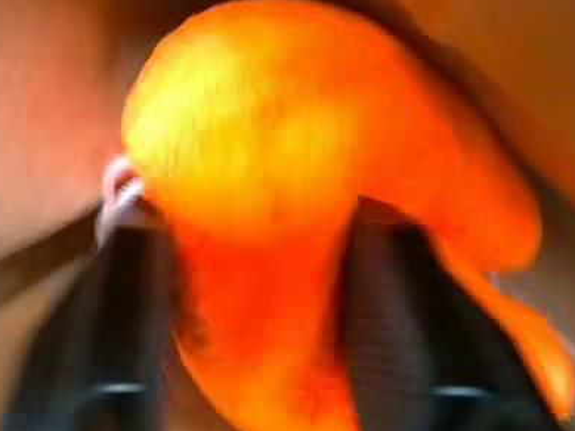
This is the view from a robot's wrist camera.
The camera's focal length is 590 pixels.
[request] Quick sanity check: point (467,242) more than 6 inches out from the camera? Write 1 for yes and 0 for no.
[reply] 0
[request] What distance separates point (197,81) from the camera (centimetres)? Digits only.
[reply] 8.3
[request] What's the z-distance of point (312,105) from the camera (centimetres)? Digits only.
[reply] 8.5
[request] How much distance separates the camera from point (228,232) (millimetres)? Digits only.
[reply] 82
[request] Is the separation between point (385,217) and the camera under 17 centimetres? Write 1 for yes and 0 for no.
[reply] 1
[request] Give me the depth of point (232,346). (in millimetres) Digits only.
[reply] 89
